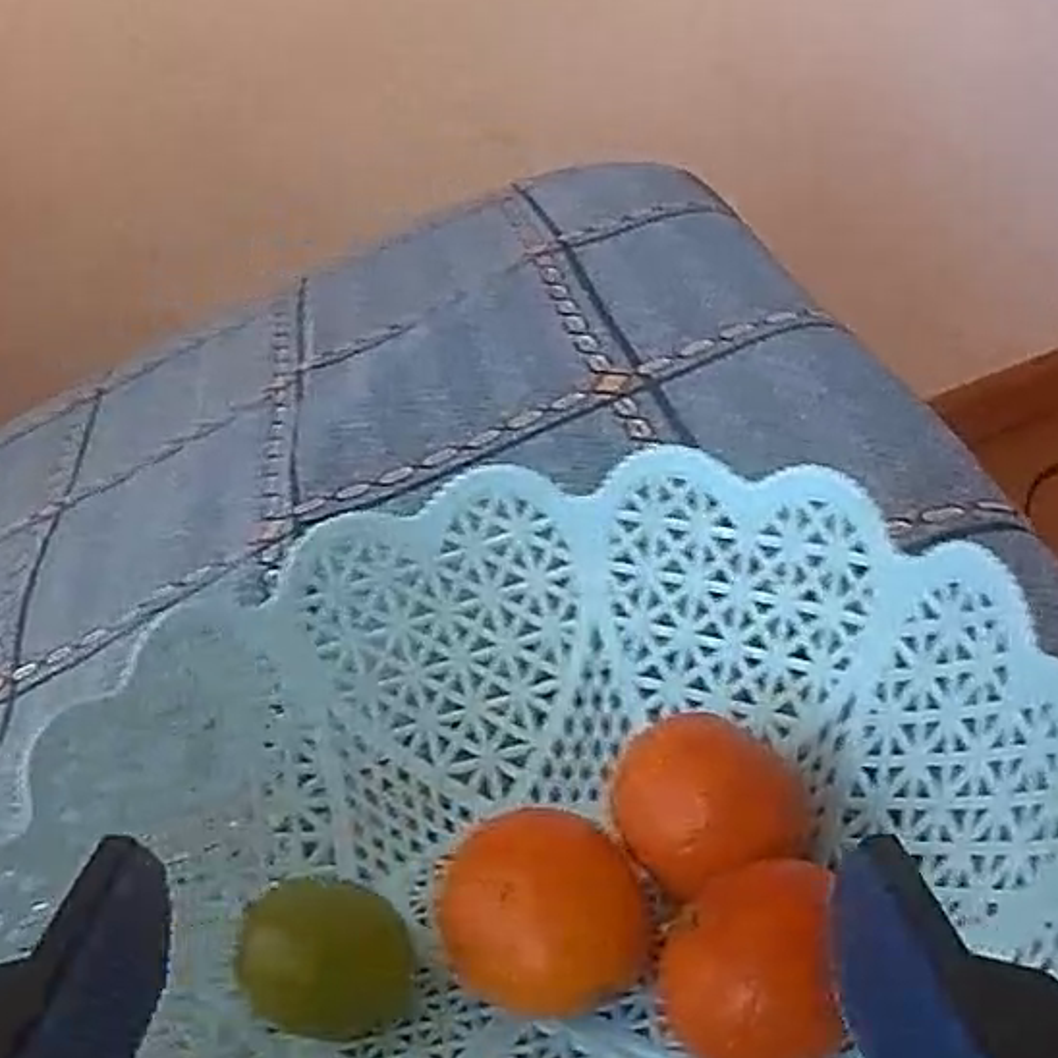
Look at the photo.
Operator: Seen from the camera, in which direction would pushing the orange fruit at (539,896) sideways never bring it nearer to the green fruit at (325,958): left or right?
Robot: right
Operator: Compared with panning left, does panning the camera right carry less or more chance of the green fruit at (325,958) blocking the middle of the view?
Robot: less
